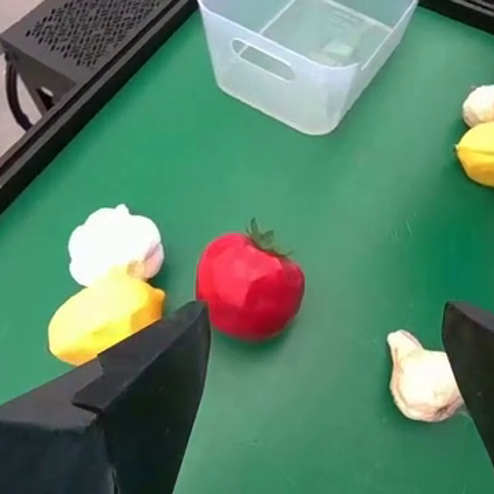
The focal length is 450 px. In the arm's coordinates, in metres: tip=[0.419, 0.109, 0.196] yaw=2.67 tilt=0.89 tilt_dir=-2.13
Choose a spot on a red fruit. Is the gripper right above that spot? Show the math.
Red fruit: at (249, 279)
Where the gripper would land: (271, 444)
Gap right in the picture ≈ -0.020 m
Gap up in the picture ≈ 0.079 m
Picture right, in the arm's axes = (cos(yaw), sin(yaw)) = (cos(2.67), sin(2.67)) = (-0.891, 0.454)
Picture up, in the arm's axes = (-sin(yaw), cos(yaw)) = (-0.454, -0.891)
Move = gap right × picture right + gap up × picture up = -0.020 × (-0.891, 0.454) + 0.079 × (-0.454, -0.891) = (-0.018, -0.079) m
Goal = tip + move = (0.419, 0.109) + (-0.018, -0.079) = (0.401, 0.030) m
Distance to move = √((-0.018)² + (-0.079)²) = 0.081 m
Lined up (within 0.02 m)? 0.081 ≥ 0.02, so no
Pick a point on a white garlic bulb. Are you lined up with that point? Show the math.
White garlic bulb: at (428, 400)
Where the gripper would land: (271, 444)
Gap right in the picture ≈ 0.090 m
Gap up in the picture ≈ 0.020 m
Picture right, in the arm's axes = (cos(yaw), sin(yaw)) = (cos(2.67), sin(2.67)) = (-0.891, 0.454)
Picture up, in the arm's axes = (-sin(yaw), cos(yaw)) = (-0.454, -0.891)
Move = gap right × picture right + gap up × picture up = 0.090 × (-0.891, 0.454) + 0.020 × (-0.454, -0.891) = (-0.089, 0.023) m
Goal = tip + move = (0.419, 0.109) + (-0.089, 0.023) = (0.330, 0.132) m
Distance to move = √((-0.089)² + 0.023²) = 0.092 m
Lined up (within 0.02 m)? 0.092 ≥ 0.02, so no
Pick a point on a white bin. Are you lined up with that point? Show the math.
White bin: at (301, 66)
Where the gripper would land: (271, 444)
Gap right in the picture ≈ 0.011 m
Gap up in the picture ≈ 0.246 m
Picture right, in the arm's axes = (cos(yaw), sin(yaw)) = (cos(2.67), sin(2.67)) = (-0.891, 0.454)
Picture up, in the arm's axes = (-sin(yaw), cos(yaw)) = (-0.454, -0.891)
Move = gap right × picture right + gap up × picture up = 0.011 × (-0.891, 0.454) + 0.246 × (-0.454, -0.891) = (-0.121, -0.214) m
Goal = tip + move = (0.419, 0.109) + (-0.121, -0.214) = (0.298, -0.105) m
Distance to move = √((-0.121)² + (-0.214)²) = 0.246 m
Lined up (within 0.02 m)? 0.246 ≥ 0.02, so no
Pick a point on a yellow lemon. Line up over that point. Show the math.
Yellow lemon: at (486, 146)
Where the gripper would land: (271, 444)
Gap right in the picture ≈ 0.167 m
Gap up in the picture ≈ 0.220 m
Picture right, in the arm's axes = (cos(yaw), sin(yaw)) = (cos(2.67), sin(2.67)) = (-0.891, 0.454)
Picture up, in the arm's axes = (-sin(yaw), cos(yaw)) = (-0.454, -0.891)
Move = gap right × picture right + gap up × picture up = 0.167 × (-0.891, 0.454) + 0.220 × (-0.454, -0.891) = (-0.249, -0.120) m
Goal = tip + move = (0.419, 0.109) + (-0.249, -0.120) = (0.170, -0.011) m
Distance to move = √((-0.249)² + (-0.120)²) = 0.276 m
Lined up before the move (within 0.02 m)? 0.276 ≥ 0.02, so no
